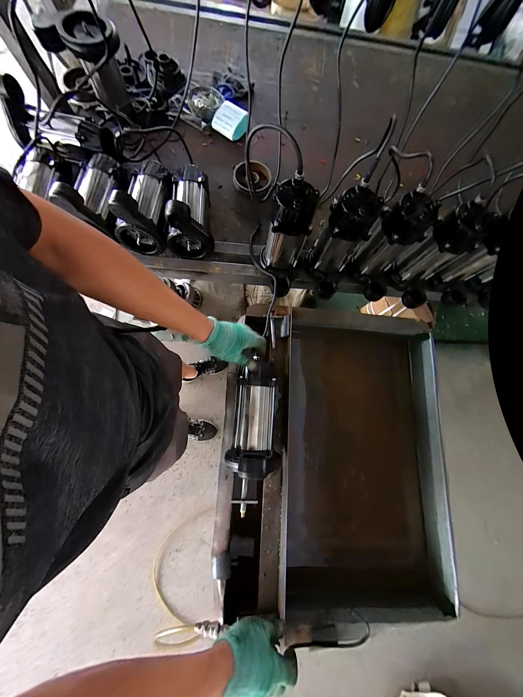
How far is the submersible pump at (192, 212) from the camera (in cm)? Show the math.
Edges: (185, 165), (195, 260)
Physical size: about 25.2 cm
Size in pixels = sqrt((195 - 185)^2 + (260 - 165)^2) = 96 px
Focal length: about 230 px
Distance = focal length * physical size / size in pixels = 230 * 25.2 / 96 = 60.4 cm
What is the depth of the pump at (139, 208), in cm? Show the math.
Edges: (146, 161), (141, 254)
Physical size: about 24.8 cm
Size in pixels = sqrt((146 - 141)^2 + (254 - 161)^2) = 93 px
Distance = focal length * physical size / size in pixels = 230 * 24.8 / 93 = 61.3 cm
